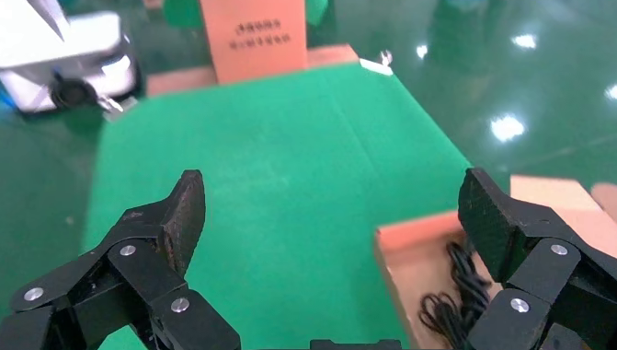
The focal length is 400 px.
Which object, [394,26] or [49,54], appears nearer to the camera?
[49,54]

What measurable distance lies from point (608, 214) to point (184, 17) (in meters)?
1.942

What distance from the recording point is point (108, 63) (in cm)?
198.2

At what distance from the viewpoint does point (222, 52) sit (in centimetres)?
167.4

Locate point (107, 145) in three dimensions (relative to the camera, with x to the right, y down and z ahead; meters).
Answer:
(-0.367, -0.053, 0.727)

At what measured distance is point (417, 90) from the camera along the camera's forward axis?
205.9 cm

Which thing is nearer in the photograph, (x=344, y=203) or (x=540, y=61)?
(x=344, y=203)

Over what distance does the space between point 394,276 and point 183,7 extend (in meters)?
1.841

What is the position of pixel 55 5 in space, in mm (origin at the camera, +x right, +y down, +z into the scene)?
(-1225, -822, 1901)

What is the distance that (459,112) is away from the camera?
1.909 metres

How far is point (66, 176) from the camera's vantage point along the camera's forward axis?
1.757m

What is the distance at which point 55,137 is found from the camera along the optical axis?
194.3 centimetres

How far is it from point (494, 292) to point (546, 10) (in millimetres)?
2884

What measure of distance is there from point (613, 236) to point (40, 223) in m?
1.812

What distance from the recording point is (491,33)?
246.9cm

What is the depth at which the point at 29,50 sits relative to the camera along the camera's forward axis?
1.882 metres

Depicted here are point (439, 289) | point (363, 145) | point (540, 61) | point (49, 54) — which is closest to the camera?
point (439, 289)

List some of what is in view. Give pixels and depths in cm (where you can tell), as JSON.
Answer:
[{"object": "tall cardboard carton", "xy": [253, 5], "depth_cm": 156.7}, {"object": "cord", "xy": [472, 291]}]
